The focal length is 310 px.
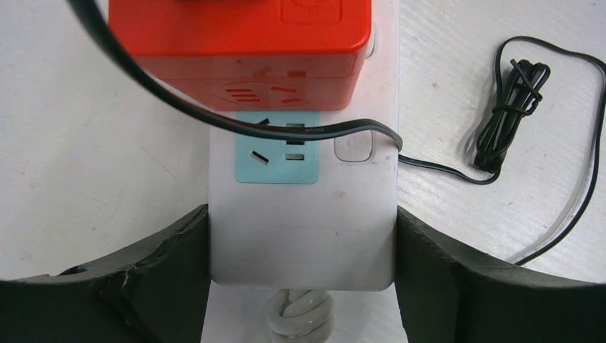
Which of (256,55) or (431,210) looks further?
(431,210)

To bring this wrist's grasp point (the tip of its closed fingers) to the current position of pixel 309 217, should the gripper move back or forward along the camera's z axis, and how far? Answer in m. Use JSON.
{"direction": "back", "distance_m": 0.027}

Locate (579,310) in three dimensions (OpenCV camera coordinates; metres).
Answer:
(0.041, 0.021, 0.046)

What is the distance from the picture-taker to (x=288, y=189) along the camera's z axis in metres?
0.122

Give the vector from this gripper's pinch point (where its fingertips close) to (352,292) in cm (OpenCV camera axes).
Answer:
(2.5, 4.4, 1.3)

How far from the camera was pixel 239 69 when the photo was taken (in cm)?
7.8

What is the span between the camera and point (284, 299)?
155mm

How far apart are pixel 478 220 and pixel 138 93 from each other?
0.198m

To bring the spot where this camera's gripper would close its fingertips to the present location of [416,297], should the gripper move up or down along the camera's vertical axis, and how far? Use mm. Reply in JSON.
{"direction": "down", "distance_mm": 25}

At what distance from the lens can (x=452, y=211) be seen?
166 millimetres

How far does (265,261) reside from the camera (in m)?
0.123

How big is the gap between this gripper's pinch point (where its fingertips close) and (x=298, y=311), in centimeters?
5.1

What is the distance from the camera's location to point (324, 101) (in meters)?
0.106

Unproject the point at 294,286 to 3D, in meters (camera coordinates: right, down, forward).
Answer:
(-0.006, 0.045, 0.124)

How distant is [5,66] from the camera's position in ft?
0.556

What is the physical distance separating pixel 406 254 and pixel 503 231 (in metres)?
0.083

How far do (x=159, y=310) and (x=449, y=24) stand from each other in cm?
19.0

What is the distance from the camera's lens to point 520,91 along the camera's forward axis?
0.521ft

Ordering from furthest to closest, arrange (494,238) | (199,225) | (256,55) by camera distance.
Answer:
(494,238) → (199,225) → (256,55)

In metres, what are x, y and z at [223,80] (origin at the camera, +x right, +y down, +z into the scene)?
(-0.023, -0.026, 0.085)

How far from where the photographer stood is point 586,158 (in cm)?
16.8

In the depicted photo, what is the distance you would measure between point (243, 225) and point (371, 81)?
75 millimetres

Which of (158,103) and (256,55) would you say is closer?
(256,55)

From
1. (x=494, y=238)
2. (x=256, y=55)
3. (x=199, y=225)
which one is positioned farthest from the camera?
(x=494, y=238)

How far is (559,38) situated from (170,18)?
0.667ft

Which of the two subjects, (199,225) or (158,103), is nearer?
(199,225)

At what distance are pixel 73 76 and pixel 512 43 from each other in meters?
0.244
